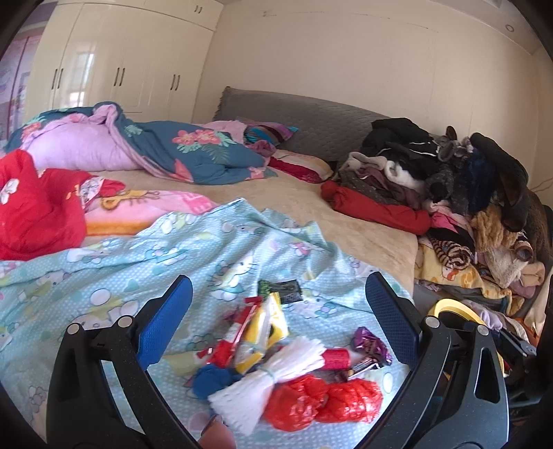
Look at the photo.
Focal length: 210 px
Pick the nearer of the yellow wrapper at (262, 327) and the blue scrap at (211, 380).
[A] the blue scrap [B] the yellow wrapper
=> A
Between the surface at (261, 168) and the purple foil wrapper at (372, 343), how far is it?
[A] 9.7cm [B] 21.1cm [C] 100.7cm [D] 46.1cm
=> C
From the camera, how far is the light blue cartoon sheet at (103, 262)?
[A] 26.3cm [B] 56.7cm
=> A
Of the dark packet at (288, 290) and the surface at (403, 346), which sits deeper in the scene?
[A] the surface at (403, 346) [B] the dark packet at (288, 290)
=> B
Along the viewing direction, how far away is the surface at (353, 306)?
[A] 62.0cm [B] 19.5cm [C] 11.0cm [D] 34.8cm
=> D
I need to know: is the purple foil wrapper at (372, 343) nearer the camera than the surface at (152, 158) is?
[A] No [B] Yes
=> B
